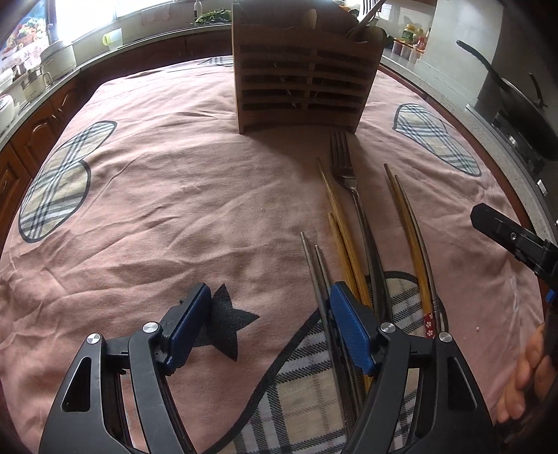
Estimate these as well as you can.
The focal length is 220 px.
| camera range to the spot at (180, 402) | 8.4 centimetres. |
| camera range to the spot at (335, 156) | 19.5 centimetres. |
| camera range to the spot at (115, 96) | 28.4 centimetres. |
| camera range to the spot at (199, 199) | 15.6 centimetres. |
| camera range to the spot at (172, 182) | 16.4 centimetres. |
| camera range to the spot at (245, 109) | 18.8 centimetres. |
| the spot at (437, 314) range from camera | 11.3 centimetres. |
